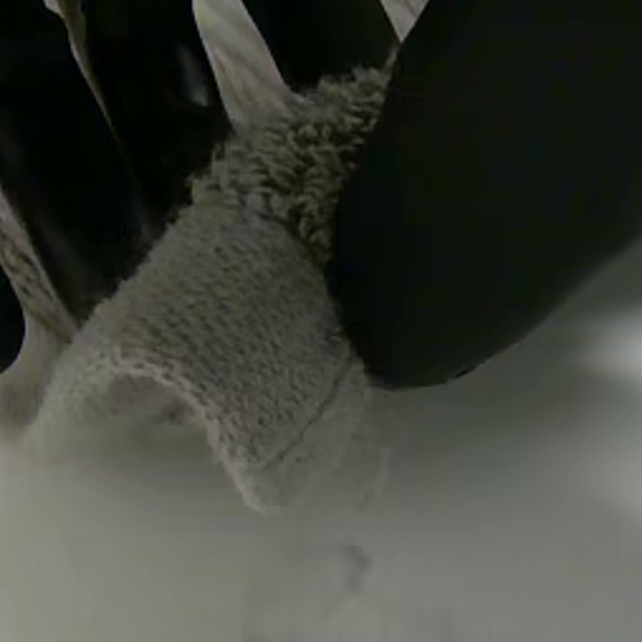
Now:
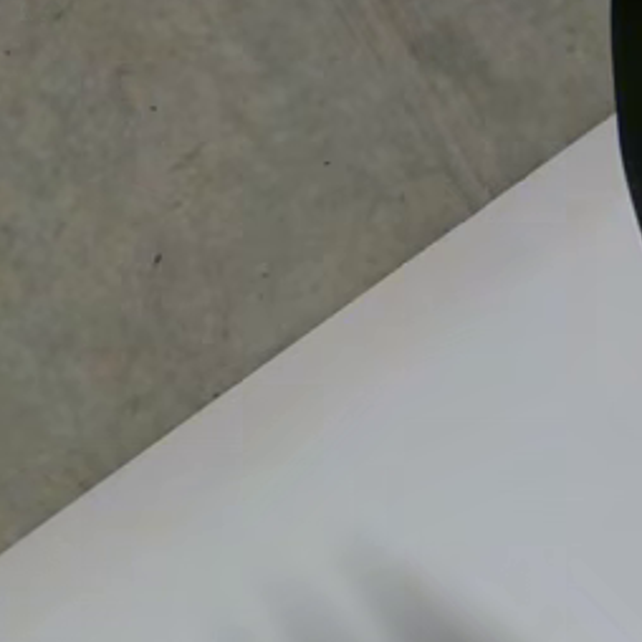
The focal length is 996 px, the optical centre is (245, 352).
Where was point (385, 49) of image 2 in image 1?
out of view
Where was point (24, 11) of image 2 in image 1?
out of view
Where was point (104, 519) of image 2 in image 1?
out of view
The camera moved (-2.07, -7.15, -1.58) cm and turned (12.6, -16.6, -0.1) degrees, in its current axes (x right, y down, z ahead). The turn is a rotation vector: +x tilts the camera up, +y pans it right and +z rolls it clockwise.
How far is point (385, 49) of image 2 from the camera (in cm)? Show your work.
Match in image 1: out of view, so can't triangulate
Depth by eye: about 66.1 cm
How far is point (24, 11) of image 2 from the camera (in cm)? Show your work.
Match in image 1: out of view, so can't triangulate
Depth by eye: about 61.5 cm
